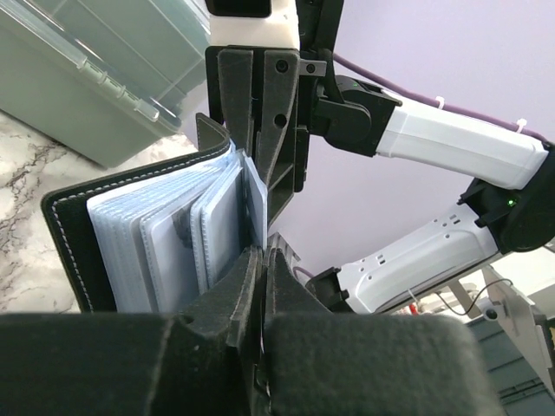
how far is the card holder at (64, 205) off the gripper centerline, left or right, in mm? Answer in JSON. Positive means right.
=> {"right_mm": -69}
